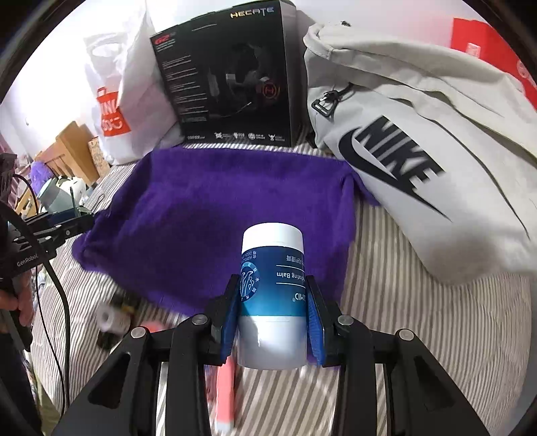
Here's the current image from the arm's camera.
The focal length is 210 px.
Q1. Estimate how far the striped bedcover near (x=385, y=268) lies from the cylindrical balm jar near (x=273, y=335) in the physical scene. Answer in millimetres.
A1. It's about 158 millimetres.

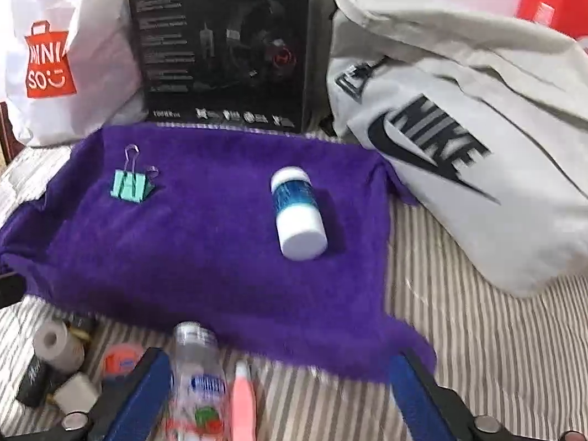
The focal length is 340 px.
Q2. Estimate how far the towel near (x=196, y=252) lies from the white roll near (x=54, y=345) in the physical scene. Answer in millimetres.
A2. It's about 136 millimetres.

